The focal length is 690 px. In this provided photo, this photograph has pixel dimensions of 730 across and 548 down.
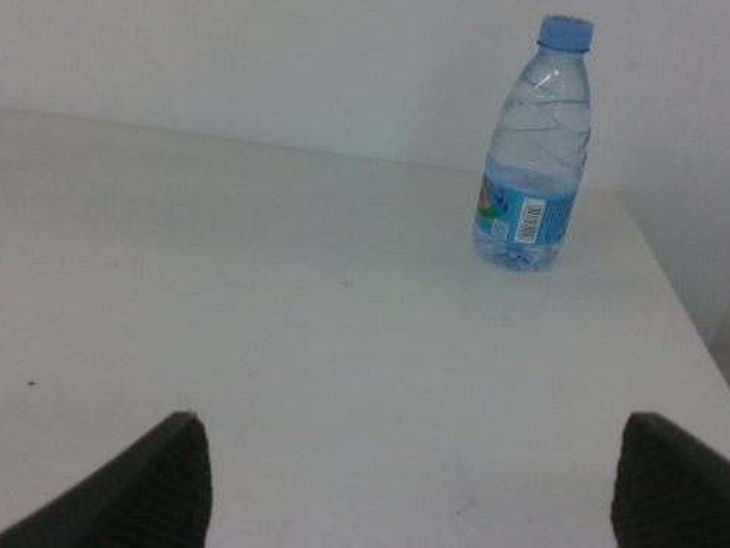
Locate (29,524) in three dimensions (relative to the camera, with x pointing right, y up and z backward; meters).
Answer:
(-0.038, -0.029, -0.080)

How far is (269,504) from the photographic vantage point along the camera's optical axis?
11.52 inches

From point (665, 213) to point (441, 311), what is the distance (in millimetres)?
325

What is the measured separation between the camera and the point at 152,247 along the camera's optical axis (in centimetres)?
45.8

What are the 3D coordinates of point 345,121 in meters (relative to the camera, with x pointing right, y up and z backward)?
(-0.017, 0.137, -0.618)

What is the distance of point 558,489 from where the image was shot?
31.5 cm

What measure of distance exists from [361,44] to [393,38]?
2.7cm

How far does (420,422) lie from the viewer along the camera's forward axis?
34.5cm

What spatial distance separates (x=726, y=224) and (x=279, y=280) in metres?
0.45

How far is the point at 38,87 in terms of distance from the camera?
0.62 m

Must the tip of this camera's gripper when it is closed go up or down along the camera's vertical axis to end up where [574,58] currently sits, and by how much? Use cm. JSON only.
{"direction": "up", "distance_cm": 16.5}

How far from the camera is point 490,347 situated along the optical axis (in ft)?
1.33

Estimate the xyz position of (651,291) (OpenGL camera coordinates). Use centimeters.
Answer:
(20.4, -1.2, -48.7)

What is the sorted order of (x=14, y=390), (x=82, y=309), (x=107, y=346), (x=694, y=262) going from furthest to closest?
(x=694, y=262) > (x=82, y=309) > (x=107, y=346) > (x=14, y=390)

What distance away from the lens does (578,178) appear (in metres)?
0.46

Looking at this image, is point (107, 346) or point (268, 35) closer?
point (107, 346)

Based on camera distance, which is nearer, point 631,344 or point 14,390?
point 14,390

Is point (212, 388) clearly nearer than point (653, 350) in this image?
Yes

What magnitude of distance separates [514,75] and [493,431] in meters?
0.35

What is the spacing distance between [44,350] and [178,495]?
29.3 cm

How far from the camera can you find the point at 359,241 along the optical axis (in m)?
0.50

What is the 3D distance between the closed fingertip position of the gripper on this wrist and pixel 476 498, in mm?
203

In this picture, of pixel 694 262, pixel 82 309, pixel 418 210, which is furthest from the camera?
pixel 694 262

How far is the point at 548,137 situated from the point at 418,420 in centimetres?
20.7

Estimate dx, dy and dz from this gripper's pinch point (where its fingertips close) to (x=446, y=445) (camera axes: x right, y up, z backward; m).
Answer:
(0.030, -0.052, -0.214)

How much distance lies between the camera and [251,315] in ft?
1.33

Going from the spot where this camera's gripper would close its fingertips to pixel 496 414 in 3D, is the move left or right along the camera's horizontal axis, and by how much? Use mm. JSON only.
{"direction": "right", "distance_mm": 59}
